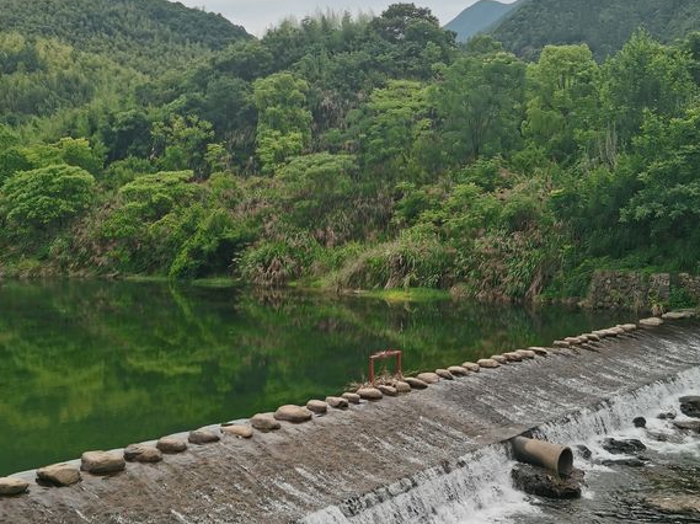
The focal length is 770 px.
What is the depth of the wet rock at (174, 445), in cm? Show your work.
Endpoints: (156, 447), (187, 442)
Physical span ≈ 38.7 cm
Span in pixels = √((187 - 156)² + (447 - 442)²) = 31 px
Depth = focal length · physical span / span in pixels = 770 · 38.7 / 31 = 961.3 cm
